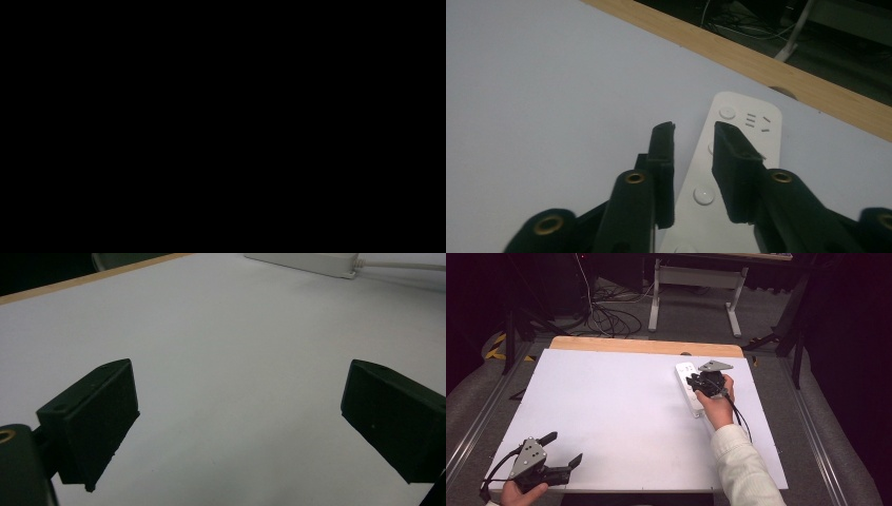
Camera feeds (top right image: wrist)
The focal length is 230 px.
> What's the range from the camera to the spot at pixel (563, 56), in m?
0.292 meters
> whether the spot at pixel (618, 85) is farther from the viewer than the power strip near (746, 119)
yes
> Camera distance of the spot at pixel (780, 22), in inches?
57.9 inches
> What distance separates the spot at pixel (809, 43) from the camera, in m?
1.428 meters
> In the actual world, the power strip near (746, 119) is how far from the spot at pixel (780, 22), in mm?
1572 millimeters
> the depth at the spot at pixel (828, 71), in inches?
50.1 inches
